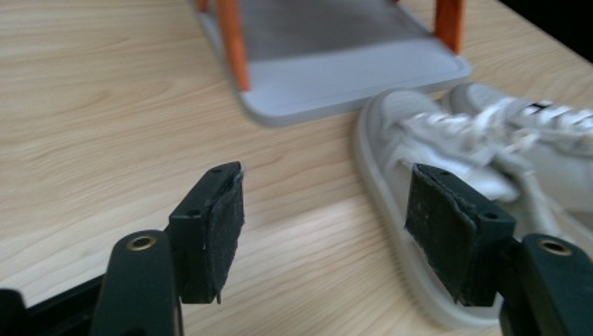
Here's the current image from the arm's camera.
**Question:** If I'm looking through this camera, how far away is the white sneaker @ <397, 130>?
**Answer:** Approx. 18.3 centimeters

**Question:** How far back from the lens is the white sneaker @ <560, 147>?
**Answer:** Approx. 19.2 centimeters

